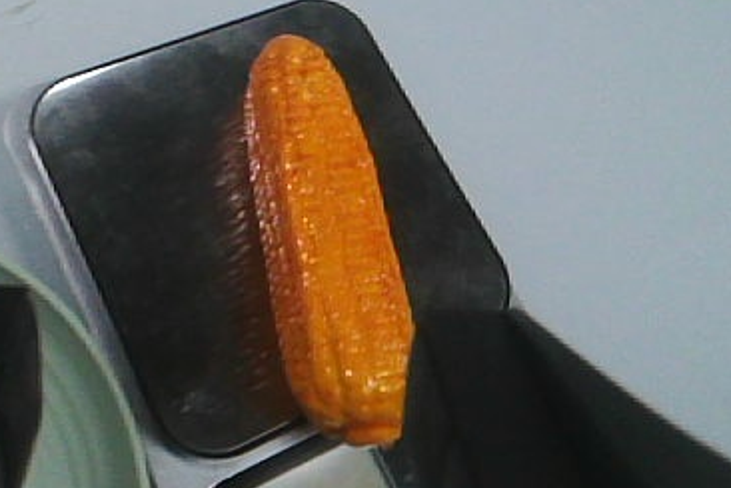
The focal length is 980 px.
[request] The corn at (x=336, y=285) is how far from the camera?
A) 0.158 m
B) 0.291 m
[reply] B
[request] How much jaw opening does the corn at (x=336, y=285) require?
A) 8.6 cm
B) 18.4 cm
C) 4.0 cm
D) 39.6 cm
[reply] C
